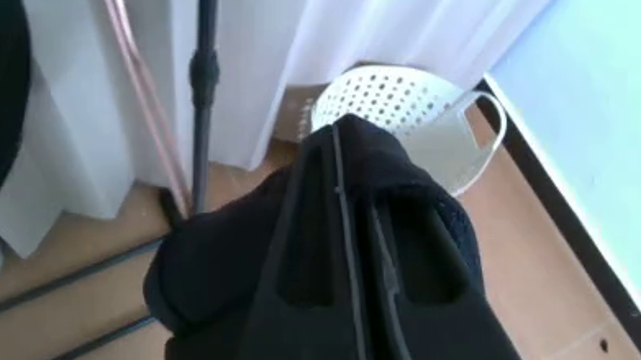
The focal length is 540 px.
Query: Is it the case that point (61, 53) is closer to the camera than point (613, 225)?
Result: Yes.
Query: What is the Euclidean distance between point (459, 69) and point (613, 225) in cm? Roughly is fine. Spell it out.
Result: Sixty centimetres.
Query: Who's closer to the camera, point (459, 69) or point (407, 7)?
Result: Point (407, 7).
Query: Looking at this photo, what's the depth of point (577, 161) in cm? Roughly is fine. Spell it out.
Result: One hundred fifty centimetres.
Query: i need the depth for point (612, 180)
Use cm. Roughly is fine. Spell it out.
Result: One hundred forty-two centimetres.
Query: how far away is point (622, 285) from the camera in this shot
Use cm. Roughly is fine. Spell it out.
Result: One hundred forty-nine centimetres.
